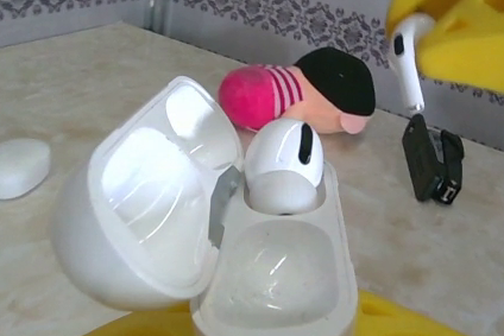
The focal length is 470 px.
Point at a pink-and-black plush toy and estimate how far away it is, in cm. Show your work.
Location: (325, 92)
Opposite edges: (219, 90), (373, 90)
Apparent size = 373 - 219 = 154 px
Real size ≈ 17.4 cm
Depth = focal length × real size / apparent size = 470 × 17.4 / 154 = 53.1 cm
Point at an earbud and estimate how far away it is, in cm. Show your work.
Location: (285, 152)
Opposite edges: (245, 166), (322, 166)
Apparent size = 322 - 245 = 77 px
Real size ≈ 1.5 cm
Depth = focal length × real size / apparent size = 470 × 1.5 / 77 = 9.2 cm
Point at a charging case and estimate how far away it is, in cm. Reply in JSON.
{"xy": [156, 228], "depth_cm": 6.2}
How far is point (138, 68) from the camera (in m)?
0.629
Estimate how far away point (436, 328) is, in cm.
7.2
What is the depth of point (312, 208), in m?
0.083
